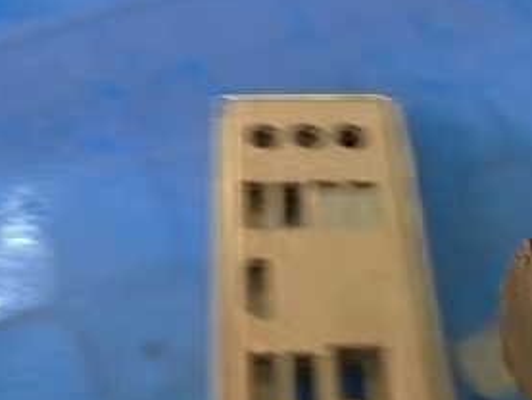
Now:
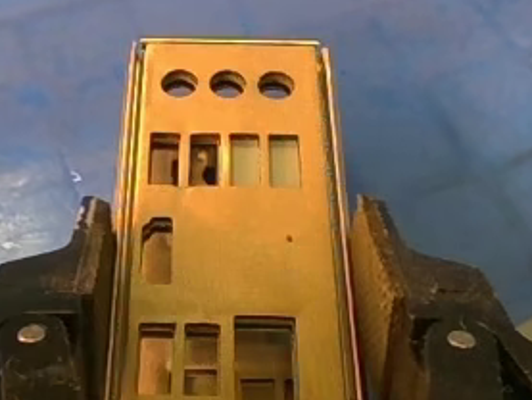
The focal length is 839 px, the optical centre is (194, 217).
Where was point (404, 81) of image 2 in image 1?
[449, 72]
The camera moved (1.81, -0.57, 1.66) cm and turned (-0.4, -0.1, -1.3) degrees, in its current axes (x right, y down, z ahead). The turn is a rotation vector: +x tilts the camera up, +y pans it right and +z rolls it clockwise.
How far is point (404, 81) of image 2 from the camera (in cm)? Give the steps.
Match in image 1: (449, 72)
Lens distortion: small
With the camera's turn undone = (449, 72) rotated by (0.4, 0.1, 1.3) degrees = (454, 72)
Shift in x = 454 - 404 = 50 px
Pixels from centre = 454 - 194 = 260 px
Depth = (focal length * move right - pixels from centre * move ahead) / shift = (839 * 1.81 - 260 * 1.66) / 50 = (1518.59 - 431.6) / 50 = 1086.99 / 50 = 21.7 cm
